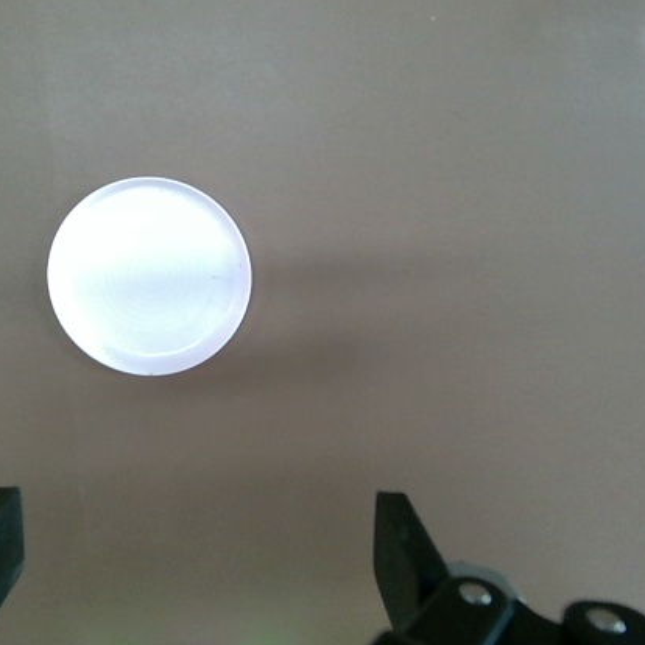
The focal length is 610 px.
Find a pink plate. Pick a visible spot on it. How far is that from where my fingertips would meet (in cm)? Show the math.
Where the fingertips would meet: at (204, 506), depth ≈ 16.4 cm
Pink plate: at (150, 276), depth ≈ 56.7 cm
Ahead = object depth - fingertip depth = 56.7 - 16.4 = 40.3 cm
Right of the fingertips ≈ -7.7 cm
Down from the fingertips ≈ -6.9 cm
Total distance = √(ahead² + right² + down²) = √(40.3² + (-7.7)² + (-6.9)²) = 41.6 cm
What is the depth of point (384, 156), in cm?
56.0
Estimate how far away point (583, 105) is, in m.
0.561
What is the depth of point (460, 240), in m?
0.581
